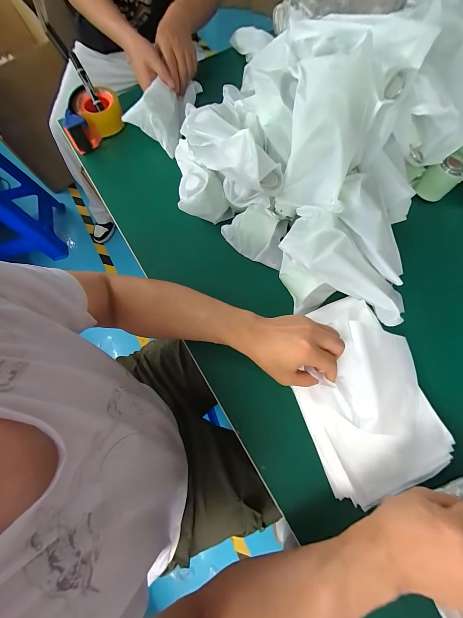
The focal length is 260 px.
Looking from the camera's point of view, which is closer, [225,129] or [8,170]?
[225,129]

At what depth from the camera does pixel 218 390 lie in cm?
43.8

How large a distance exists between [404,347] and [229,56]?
2.604 ft

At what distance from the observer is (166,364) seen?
0.570 meters

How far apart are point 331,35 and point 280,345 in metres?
0.493

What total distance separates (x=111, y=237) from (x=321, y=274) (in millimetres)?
1332

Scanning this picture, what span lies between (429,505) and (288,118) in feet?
1.677

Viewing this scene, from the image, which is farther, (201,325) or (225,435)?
(225,435)

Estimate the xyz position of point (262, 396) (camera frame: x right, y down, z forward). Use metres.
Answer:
(0.050, 0.143, 0.429)

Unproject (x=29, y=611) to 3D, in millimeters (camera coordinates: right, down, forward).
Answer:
(-121, 181, 157)

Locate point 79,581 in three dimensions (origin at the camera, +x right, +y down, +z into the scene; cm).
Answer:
(-11.0, 19.7, 19.0)

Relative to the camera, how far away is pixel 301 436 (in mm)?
400

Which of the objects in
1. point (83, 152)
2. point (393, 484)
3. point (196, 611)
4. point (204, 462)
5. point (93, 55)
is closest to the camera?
point (196, 611)

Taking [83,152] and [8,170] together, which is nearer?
[83,152]

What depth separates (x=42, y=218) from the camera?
1.416 meters

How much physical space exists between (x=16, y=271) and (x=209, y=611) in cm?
43.7

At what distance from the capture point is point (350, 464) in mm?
367

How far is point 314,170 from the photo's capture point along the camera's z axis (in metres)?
0.396

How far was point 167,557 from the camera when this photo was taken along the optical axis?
0.413 m

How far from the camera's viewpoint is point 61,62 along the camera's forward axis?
3.447 ft

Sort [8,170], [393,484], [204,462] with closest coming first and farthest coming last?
[393,484] → [204,462] → [8,170]

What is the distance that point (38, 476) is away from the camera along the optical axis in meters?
0.190
